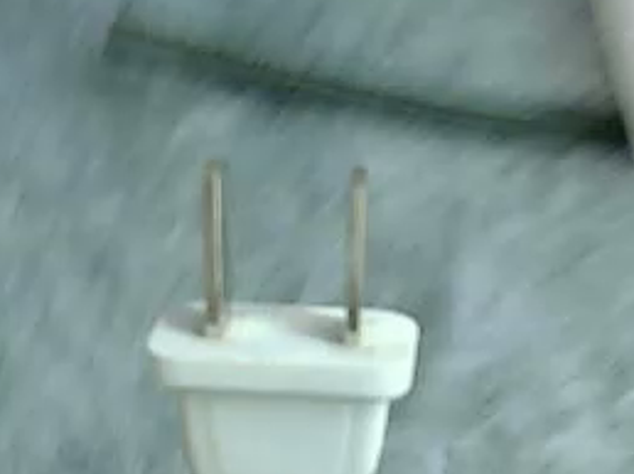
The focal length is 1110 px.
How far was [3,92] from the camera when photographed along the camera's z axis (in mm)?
204

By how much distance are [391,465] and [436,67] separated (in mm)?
78

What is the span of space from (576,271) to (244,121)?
7.2cm

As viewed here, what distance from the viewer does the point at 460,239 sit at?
0.218 meters

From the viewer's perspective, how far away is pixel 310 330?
0.117 m

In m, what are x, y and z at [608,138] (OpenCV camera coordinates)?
(0.059, -0.020, 0.226)

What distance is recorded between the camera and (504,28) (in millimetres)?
226

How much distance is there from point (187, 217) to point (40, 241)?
27 millimetres

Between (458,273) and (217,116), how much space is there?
0.181ft

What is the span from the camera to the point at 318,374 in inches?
4.43

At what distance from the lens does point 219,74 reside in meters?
0.212

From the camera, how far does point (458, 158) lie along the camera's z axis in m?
0.220

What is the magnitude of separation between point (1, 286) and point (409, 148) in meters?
0.080

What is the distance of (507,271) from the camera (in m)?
0.219

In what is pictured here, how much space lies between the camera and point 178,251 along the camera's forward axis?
207 mm

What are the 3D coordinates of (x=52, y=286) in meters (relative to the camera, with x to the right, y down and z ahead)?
(-0.047, 0.009, 0.202)

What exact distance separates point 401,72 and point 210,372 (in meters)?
0.120

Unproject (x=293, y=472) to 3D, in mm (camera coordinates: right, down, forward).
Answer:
(-2, 25, 116)
